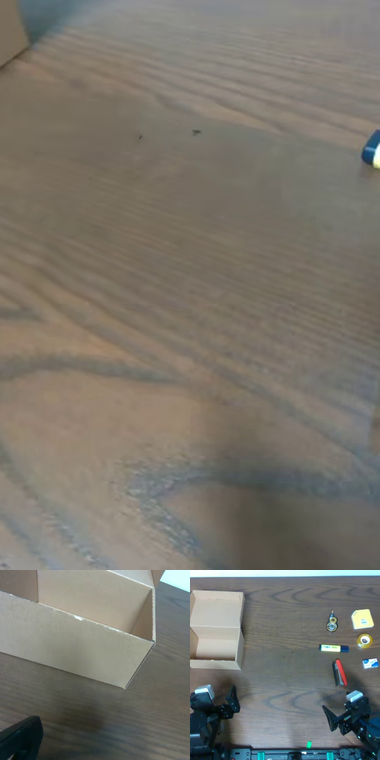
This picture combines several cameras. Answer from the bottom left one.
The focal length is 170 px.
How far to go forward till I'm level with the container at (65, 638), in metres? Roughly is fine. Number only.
0.12
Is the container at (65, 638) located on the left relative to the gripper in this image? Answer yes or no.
Yes
